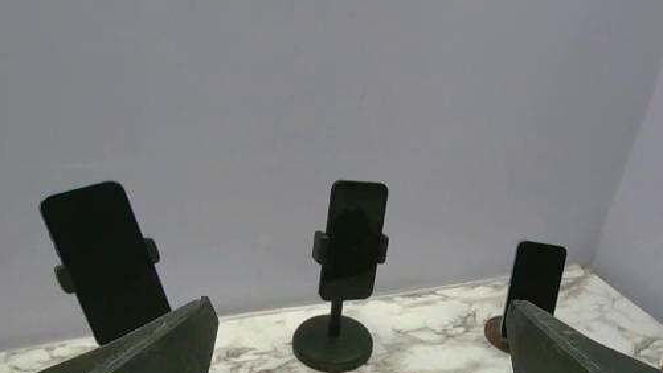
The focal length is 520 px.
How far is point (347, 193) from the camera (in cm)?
58.6
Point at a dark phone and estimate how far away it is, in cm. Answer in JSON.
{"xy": [539, 262], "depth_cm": 72.3}
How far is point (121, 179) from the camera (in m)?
0.621
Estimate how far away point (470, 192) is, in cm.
84.6
